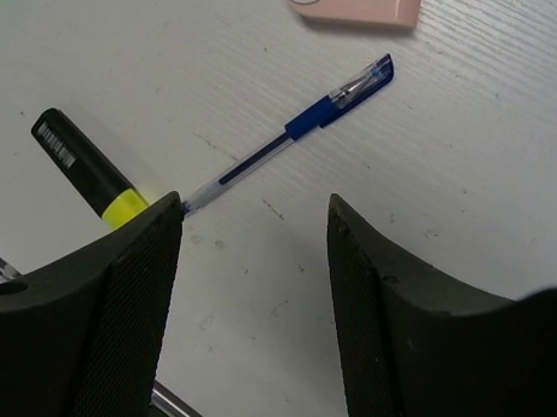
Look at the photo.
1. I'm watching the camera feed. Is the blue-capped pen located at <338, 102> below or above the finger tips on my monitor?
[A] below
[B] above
[B]
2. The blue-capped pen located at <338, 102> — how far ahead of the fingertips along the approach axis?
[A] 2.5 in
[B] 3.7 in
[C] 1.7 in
[B]
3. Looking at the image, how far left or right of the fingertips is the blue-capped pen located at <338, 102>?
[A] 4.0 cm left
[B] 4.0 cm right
[B]
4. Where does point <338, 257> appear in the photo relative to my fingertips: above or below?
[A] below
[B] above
[A]
